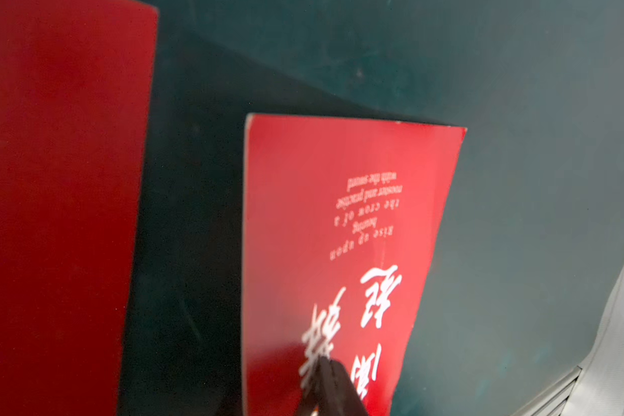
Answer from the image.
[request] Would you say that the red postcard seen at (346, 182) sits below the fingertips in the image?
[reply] no
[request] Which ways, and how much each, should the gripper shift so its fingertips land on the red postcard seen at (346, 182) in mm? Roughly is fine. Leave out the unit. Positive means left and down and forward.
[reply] [-14, -50, 17]
